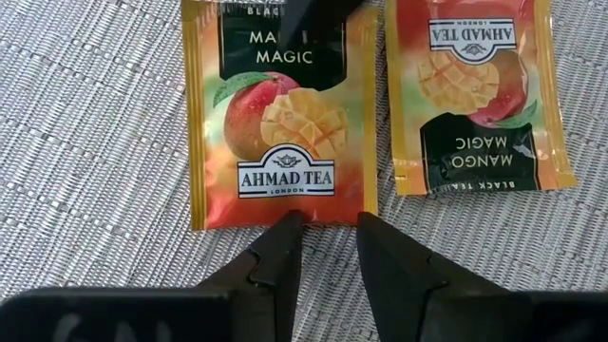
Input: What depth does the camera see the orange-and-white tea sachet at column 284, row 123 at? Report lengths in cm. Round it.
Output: About 11 cm.
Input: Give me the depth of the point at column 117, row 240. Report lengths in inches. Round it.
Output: About 4 in.
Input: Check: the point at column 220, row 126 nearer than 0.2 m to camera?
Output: Yes.
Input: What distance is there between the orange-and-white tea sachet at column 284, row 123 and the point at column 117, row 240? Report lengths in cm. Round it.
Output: About 7 cm.
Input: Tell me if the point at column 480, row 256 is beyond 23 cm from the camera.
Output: No.
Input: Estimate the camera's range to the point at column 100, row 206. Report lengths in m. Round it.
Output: About 0.11 m.
